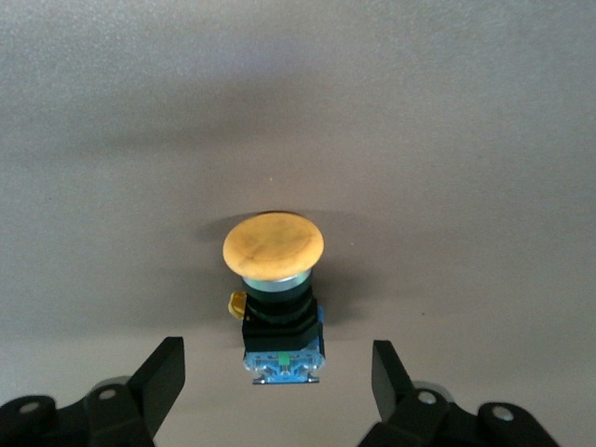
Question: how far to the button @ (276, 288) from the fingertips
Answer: The Euclidean distance from the gripper fingertips to the button @ (276, 288) is 5 centimetres.

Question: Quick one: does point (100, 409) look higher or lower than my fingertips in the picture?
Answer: In the picture, point (100, 409) appears lower than the fingertips.

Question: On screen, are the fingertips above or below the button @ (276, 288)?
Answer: In the image, the fingertips are below the button @ (276, 288).

